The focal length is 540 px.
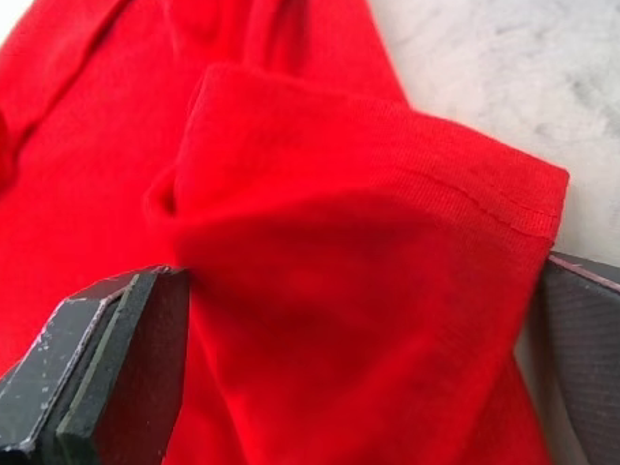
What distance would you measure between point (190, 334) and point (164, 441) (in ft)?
0.113

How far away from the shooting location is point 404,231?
9.1 centimetres

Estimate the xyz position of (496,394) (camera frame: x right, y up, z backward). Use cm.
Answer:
(3.0, -2.6, -8.7)

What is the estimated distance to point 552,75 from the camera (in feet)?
0.376

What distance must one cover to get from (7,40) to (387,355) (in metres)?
0.212

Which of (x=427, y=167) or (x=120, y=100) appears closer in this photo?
(x=427, y=167)

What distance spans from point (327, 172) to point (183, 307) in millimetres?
35

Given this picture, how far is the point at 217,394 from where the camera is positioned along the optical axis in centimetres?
10.5

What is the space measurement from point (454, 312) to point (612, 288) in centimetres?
2.4

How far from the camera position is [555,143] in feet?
0.358

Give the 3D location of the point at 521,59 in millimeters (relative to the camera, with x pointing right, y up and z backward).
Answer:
(46, 38, -119)

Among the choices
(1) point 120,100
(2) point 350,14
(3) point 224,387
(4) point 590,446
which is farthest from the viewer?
(1) point 120,100

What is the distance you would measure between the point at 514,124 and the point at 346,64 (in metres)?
0.044

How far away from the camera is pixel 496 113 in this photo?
0.385 ft

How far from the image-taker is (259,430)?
0.306 ft

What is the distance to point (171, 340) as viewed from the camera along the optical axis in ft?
0.279

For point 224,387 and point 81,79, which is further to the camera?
point 81,79

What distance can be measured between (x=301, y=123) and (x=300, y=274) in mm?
30

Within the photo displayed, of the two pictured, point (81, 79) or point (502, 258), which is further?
point (81, 79)

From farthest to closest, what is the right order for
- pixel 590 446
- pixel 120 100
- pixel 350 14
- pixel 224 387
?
pixel 120 100
pixel 350 14
pixel 224 387
pixel 590 446

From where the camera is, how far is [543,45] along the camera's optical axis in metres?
0.118

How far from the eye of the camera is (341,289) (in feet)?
0.311

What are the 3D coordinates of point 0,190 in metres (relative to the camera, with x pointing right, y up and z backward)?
(-0.108, 0.015, -0.186)
